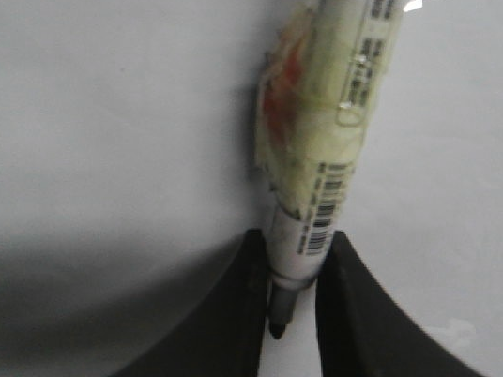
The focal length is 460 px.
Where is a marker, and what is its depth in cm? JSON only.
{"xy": [319, 85], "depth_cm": 8.2}
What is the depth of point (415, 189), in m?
0.129
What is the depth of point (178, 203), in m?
0.123
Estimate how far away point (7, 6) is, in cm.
10.4
